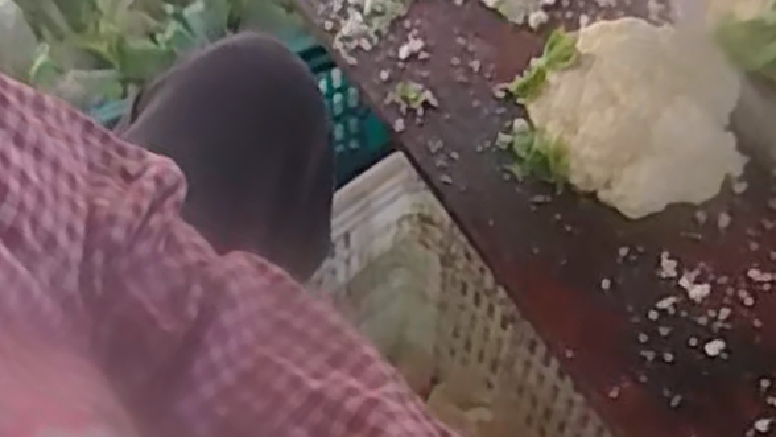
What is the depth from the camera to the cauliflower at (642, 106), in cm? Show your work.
Opposite edges: (513, 91), (741, 93)
Physical size across the line of sight: about 13.8 cm
Apparent size = sqrt((741 - 513)^2 + (93 - 91)^2) = 228 px
Focal length: about 1030 px
Distance = focal length * physical size / apparent size = 1030 * 13.8 / 228 = 62.3 cm
